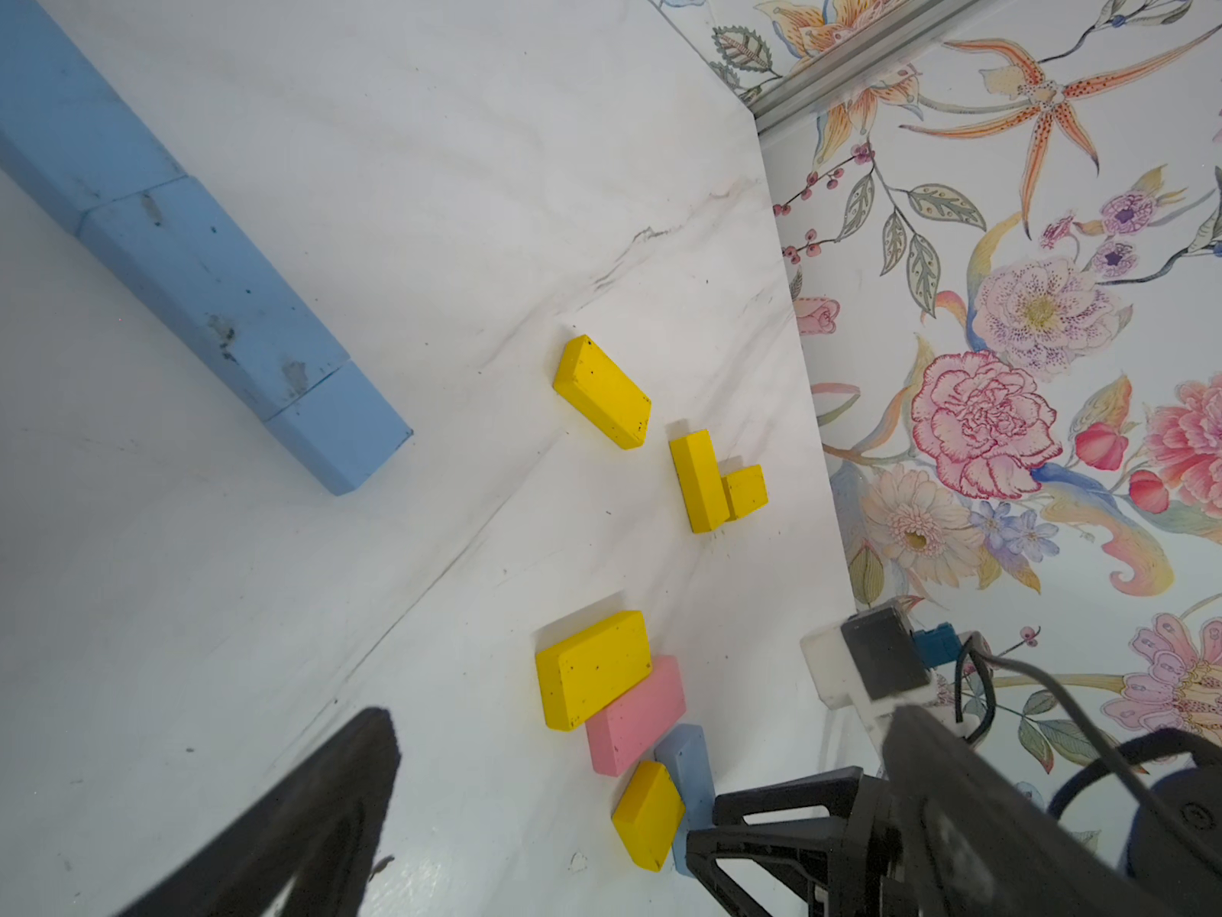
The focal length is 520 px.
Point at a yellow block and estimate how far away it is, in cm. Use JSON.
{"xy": [592, 383], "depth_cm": 26.5}
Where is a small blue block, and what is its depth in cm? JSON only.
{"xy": [678, 753], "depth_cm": 26.2}
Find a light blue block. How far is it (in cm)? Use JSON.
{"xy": [342, 431], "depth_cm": 16.4}
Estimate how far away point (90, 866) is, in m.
0.116
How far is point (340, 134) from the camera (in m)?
0.197
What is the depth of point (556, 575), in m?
0.242
